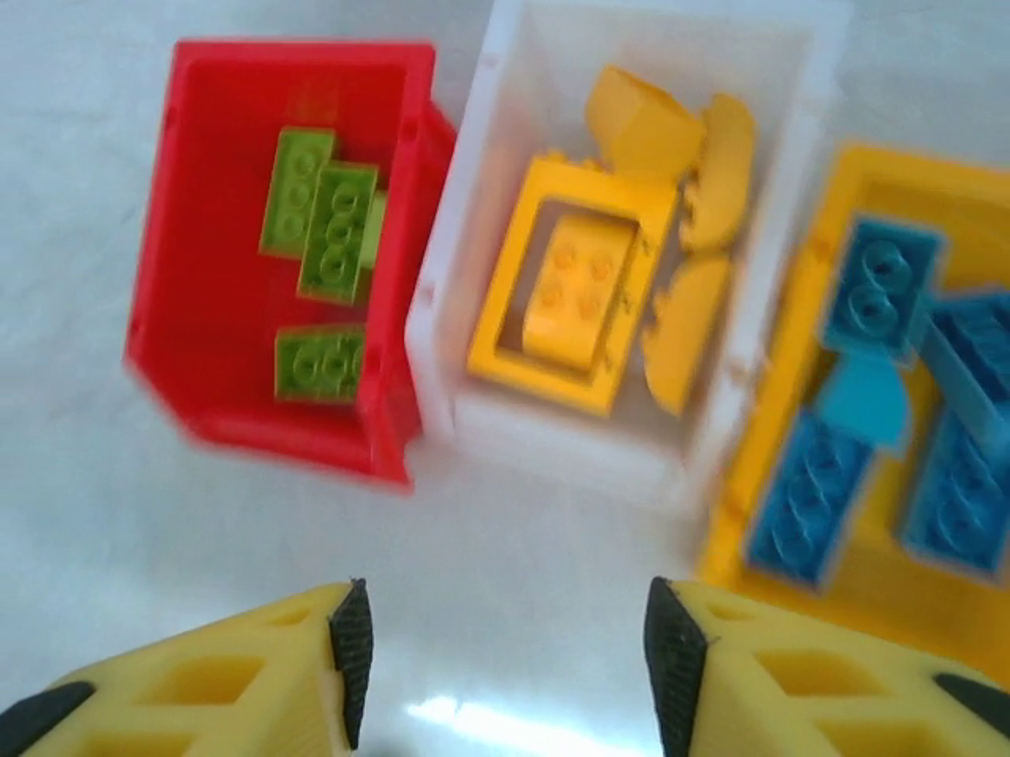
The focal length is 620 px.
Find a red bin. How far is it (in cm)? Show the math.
Position in the image: (300, 60)
Opposite edges: (264, 453), (314, 43)
Size in the image = √((314 − 264)² + (453 − 43)²) = 413 px
True size ≈ 17.8 cm
Depth = focal length × true size / size in the image = 620 × 17.8 / 413 = 26.7 cm
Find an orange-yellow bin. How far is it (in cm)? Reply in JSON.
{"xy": [742, 473], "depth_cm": 20.0}
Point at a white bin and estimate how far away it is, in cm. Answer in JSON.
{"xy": [568, 450], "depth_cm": 25.0}
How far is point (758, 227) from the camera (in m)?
0.202
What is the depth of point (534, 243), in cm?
27.0
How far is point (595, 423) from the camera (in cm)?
25.4
